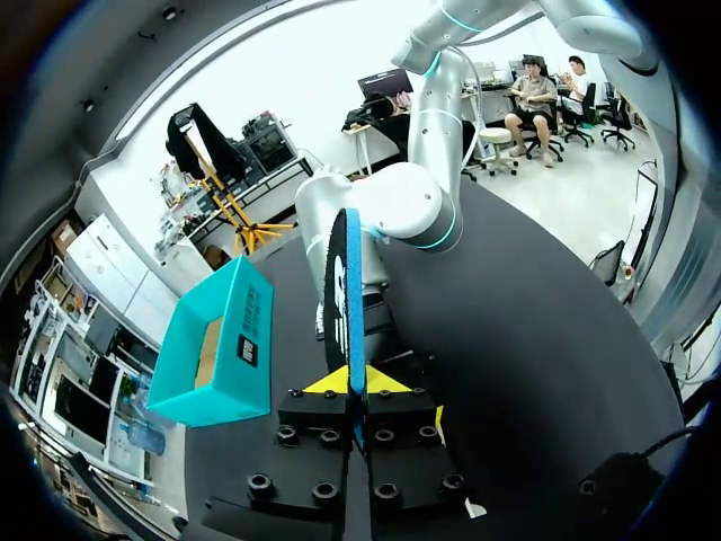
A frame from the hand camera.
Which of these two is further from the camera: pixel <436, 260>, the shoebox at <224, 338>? pixel <436, 260>
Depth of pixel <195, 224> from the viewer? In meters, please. 2.354 m
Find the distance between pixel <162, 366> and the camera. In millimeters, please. 419 mm
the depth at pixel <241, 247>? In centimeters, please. 253.7 cm
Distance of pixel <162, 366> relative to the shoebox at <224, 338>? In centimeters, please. 29.1 cm
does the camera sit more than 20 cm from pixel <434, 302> yep
